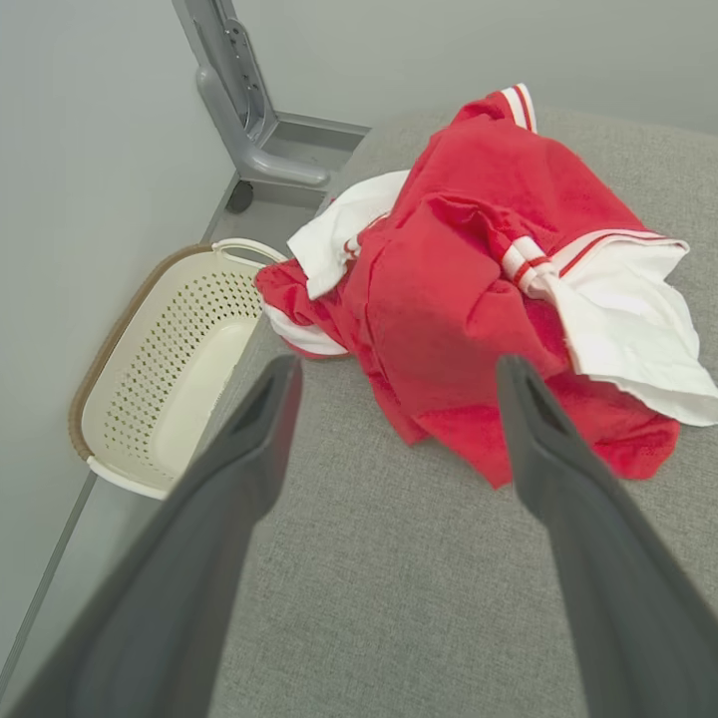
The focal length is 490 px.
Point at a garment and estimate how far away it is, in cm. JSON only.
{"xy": [471, 270], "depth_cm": 18.3}
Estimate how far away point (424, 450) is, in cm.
28.4
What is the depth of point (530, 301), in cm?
22.3
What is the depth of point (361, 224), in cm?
31.0
